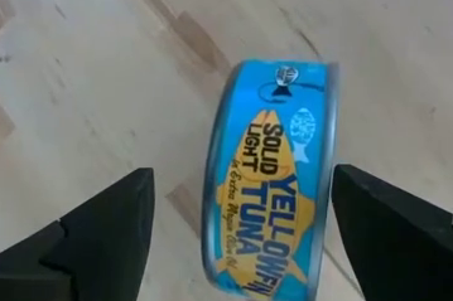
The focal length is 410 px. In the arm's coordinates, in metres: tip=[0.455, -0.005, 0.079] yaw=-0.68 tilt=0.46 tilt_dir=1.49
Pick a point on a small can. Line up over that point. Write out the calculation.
Small can: pixel (270, 155)
Going straight down, the gripper lands at: (254, 188)
Gap right in the image: about 0.004 m
Gap up in the image: about 0.009 m
Image right, in the arm's axes = (cos(yaw), sin(yaw)) = (cos(-0.68), sin(-0.68)) = (0.778, -0.629)
Image up, in the arm's axes = (-sin(yaw), cos(yaw)) = (0.629, 0.778)
Move = gap right * image right + gap up * image up = 0.004 * (0.778, -0.629) + 0.009 * (0.629, 0.778) = (0.009, 0.004) m
Target = tip + move = (0.455, -0.005) + (0.009, 0.004) = (0.464, -0.001) m
Length of the move = sqrt(0.009^2 + 0.004^2) = 0.010 m
Lined up before moving (within 0.02 m)? 0.010 < 0.02, so yes
